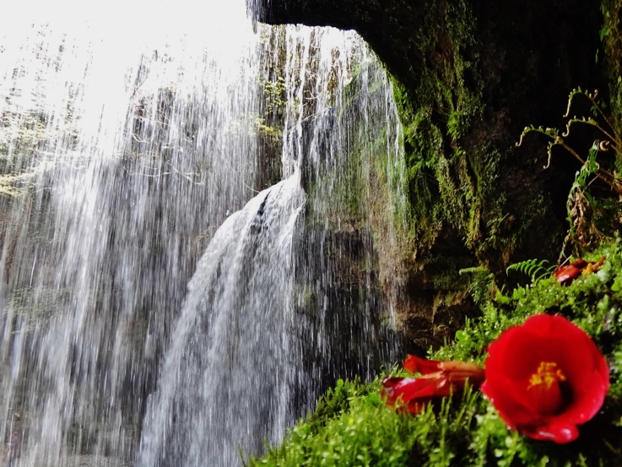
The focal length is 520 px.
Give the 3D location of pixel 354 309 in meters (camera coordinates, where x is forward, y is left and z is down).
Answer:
(7.33, -0.62, 1.07)

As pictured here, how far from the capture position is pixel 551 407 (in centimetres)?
110

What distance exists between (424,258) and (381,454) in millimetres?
4317

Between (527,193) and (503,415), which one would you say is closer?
(503,415)

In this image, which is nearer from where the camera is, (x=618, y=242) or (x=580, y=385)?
(x=580, y=385)

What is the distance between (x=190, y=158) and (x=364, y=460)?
12.6m

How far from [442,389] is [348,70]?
9300 mm

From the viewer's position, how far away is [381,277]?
6.41m

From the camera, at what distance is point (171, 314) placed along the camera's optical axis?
12432mm

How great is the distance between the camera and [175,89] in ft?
43.6

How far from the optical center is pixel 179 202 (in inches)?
511

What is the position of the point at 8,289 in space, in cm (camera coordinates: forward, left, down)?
(1390, 774, 143)

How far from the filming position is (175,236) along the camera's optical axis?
41.9 feet

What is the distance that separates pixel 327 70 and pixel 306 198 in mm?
3861

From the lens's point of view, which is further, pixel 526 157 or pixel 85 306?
pixel 85 306

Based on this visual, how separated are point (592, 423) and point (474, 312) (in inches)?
168

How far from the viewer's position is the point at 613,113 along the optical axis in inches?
127

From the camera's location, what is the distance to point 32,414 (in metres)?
13.2

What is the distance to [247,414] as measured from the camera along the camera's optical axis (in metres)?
9.05

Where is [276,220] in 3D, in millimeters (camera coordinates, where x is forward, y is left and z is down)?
(9176, 592, -220)

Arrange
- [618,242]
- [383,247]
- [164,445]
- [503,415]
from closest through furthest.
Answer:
[503,415], [618,242], [383,247], [164,445]

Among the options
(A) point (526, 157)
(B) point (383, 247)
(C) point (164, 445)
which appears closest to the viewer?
(A) point (526, 157)

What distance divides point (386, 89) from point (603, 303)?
5912mm
